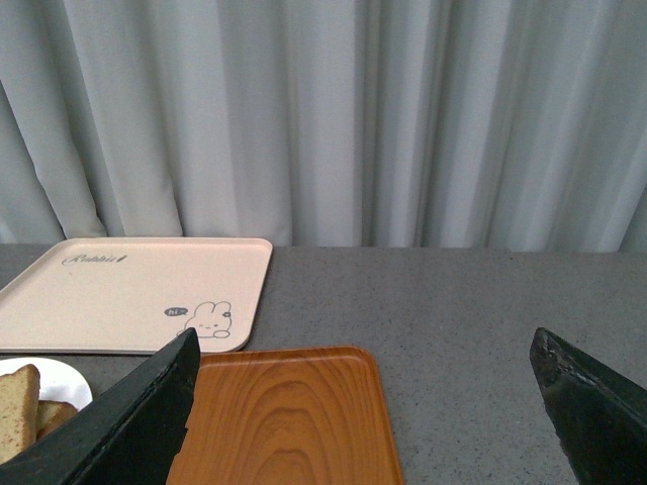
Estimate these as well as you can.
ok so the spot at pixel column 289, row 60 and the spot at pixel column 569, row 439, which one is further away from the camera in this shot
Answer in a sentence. Of the spot at pixel column 289, row 60 and the spot at pixel column 569, row 439, the more distant from the viewpoint is the spot at pixel column 289, row 60.
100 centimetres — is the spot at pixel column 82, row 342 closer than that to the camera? yes
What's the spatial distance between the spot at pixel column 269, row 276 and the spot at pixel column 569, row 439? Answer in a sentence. The spot at pixel column 269, row 276 and the spot at pixel column 569, row 439 are 56.4 centimetres apart.
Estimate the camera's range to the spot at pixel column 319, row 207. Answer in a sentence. The spot at pixel column 319, row 207 is at a depth of 67.6 centimetres.
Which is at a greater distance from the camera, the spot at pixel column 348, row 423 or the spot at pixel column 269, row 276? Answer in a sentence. From the camera's viewpoint, the farther of the spot at pixel column 348, row 423 and the spot at pixel column 269, row 276 is the spot at pixel column 269, row 276.
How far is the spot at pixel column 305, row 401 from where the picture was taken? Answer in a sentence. From the viewpoint of this photo, the spot at pixel column 305, row 401 is 42.1 centimetres away.
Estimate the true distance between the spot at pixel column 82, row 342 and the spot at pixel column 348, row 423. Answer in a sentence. The 3D distance between the spot at pixel column 82, row 342 and the spot at pixel column 348, row 423 comes to 34.9 centimetres.
